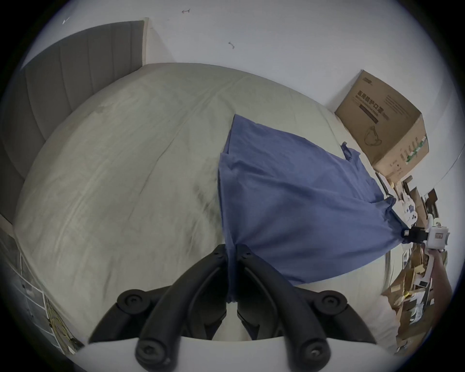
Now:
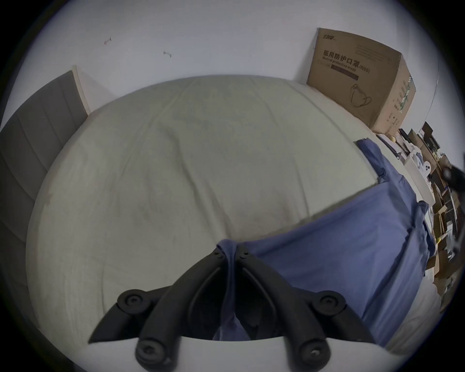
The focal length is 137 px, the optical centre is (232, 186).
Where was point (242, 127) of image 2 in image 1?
[273, 121]
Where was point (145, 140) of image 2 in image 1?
[209, 102]
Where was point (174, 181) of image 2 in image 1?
[228, 130]
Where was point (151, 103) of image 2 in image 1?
[211, 80]
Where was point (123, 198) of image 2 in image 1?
[192, 126]
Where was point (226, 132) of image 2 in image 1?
[263, 119]
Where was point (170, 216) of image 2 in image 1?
[223, 143]
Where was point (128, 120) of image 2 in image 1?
[192, 85]
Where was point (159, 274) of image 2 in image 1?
[208, 166]
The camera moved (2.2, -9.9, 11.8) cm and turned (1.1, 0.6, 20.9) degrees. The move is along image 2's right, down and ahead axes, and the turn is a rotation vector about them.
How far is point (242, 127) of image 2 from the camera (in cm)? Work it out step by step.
Match in image 1: (273, 121)
Lens distortion: too large to triangulate
Depth ≈ 24.6 cm
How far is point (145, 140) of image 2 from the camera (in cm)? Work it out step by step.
Match in image 1: (209, 102)
Lens distortion: too large to triangulate
Depth ≈ 22.2 cm
